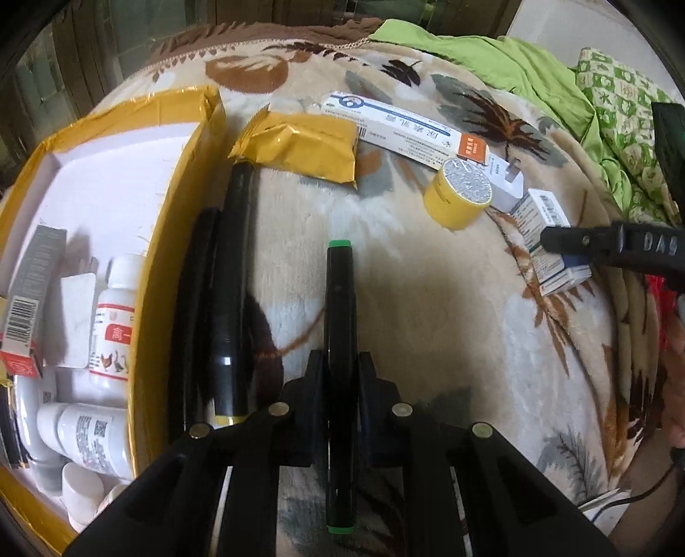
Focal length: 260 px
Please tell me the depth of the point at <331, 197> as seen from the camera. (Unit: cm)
15.6

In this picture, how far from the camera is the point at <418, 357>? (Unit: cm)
13.0

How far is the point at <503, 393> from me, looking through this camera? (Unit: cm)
12.8

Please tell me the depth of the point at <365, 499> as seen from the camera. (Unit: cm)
9.8

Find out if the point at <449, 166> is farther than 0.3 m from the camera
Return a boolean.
false

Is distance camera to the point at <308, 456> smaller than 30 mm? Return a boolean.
false

